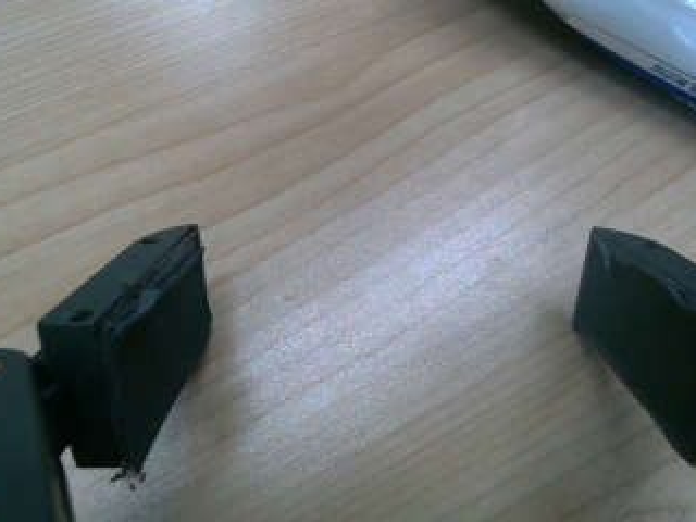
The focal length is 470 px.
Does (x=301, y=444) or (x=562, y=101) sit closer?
(x=301, y=444)

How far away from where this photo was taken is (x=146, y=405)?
7.3cm

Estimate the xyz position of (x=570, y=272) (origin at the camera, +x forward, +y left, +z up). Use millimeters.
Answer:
(110, -53, -3)

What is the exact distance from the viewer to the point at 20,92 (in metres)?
0.13

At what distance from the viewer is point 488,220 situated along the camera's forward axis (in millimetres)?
116

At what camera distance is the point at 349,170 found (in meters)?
0.12

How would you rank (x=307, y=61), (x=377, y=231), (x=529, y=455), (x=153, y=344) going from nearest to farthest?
(x=153, y=344) → (x=529, y=455) → (x=377, y=231) → (x=307, y=61)

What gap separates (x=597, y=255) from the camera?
0.280 ft

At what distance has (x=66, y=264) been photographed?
11.2 cm

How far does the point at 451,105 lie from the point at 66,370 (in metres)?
0.11

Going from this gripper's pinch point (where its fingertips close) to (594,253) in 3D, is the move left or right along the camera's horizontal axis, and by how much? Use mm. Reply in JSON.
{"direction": "right", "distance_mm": 32}

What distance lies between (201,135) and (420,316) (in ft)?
0.25

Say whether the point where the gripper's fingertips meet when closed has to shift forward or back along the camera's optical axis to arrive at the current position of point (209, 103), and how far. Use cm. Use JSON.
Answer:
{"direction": "forward", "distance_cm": 2.0}

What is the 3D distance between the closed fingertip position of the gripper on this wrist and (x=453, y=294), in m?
0.01

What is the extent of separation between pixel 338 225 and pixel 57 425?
0.07 metres

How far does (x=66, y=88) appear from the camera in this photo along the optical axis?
0.13 m

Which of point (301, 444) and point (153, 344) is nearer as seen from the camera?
point (153, 344)

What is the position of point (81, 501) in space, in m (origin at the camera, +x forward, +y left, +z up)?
(0.092, 0.051, -0.046)

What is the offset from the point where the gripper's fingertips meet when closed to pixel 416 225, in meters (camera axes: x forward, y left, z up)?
(0.004, -0.003, 0.011)

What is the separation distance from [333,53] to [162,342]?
10.1 centimetres

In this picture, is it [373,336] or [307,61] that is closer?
[373,336]

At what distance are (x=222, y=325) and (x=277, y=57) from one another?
8.1 cm

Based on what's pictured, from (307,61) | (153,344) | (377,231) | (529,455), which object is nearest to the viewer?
(153,344)

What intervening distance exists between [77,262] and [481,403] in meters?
0.10

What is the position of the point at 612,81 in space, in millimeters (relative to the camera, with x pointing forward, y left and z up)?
(134, -77, 52)

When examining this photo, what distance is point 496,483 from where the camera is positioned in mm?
92

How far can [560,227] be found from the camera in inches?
4.52
